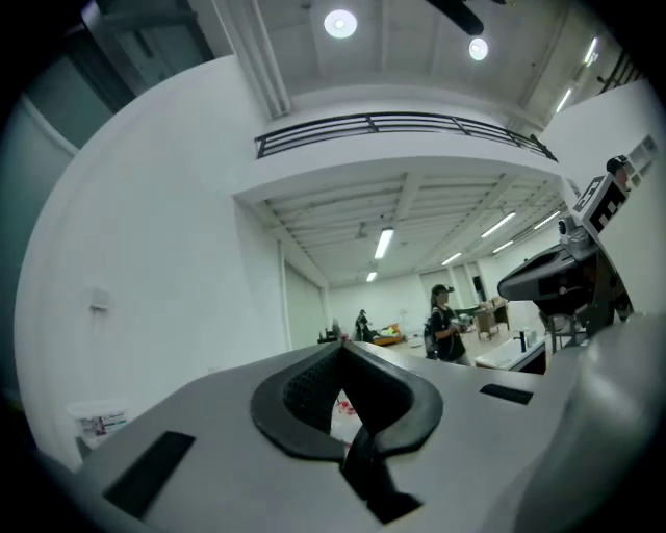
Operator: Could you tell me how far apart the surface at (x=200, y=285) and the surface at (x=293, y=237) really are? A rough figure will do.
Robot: Around 7 ft.
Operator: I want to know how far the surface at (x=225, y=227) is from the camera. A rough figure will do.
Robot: Around 4 ft.
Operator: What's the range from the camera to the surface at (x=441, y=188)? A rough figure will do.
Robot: Around 7 ft.
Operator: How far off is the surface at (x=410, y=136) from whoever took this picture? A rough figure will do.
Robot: Around 4 ft.
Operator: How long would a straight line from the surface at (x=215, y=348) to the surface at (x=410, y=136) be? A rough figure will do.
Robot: Around 8 ft.
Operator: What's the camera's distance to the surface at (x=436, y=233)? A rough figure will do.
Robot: Around 11 ft.
